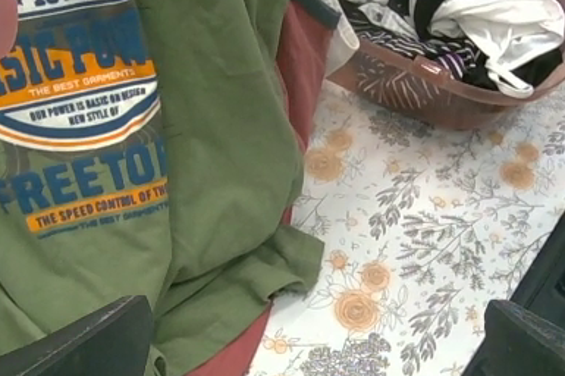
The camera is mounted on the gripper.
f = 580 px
What's the approach distance from the fingertips to the green cloth at (55,196), in cm?
20.6
Could you work out how far sideways the hand has to go to line up with the green cloth at (55,196), in cm? Use signs: + is left.
19.2
